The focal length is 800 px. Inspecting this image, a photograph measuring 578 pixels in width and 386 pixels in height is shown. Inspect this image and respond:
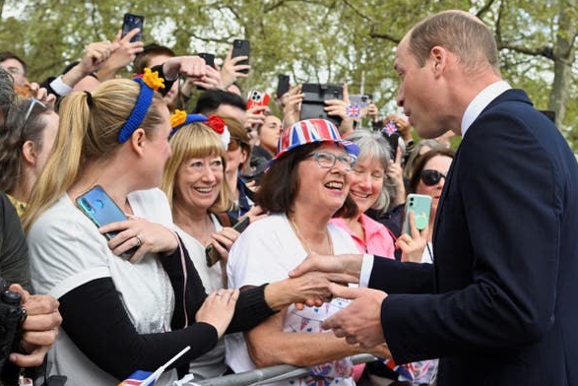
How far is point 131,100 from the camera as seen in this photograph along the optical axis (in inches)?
131

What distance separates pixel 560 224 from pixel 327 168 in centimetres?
179

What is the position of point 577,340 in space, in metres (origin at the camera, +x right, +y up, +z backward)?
(0.93, -0.47, -2.54)

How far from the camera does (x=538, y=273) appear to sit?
7.76 ft

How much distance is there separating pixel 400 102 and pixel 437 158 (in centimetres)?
304

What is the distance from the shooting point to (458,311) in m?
2.48

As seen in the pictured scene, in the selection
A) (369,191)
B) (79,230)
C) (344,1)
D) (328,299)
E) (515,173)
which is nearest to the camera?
(515,173)

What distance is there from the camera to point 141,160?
3.35m

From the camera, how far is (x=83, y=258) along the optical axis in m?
2.97

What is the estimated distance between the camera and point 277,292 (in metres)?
3.58

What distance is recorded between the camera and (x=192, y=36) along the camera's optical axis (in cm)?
1911

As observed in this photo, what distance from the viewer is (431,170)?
234 inches

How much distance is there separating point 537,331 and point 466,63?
3.20 ft

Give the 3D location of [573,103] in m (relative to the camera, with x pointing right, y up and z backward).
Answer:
(7.62, 2.39, -21.23)

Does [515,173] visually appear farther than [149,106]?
No

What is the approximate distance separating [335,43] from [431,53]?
17.7m

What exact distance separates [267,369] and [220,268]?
0.74m

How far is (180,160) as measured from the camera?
14.7 feet

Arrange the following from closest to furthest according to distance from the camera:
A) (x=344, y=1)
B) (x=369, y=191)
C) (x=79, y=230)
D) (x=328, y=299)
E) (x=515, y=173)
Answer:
(x=515, y=173) < (x=79, y=230) < (x=328, y=299) < (x=369, y=191) < (x=344, y=1)

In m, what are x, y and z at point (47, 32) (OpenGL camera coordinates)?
(-5.70, 3.80, -18.84)

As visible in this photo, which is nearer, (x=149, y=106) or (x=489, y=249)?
(x=489, y=249)

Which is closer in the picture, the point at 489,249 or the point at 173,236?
the point at 489,249

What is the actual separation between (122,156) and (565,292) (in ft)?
6.00
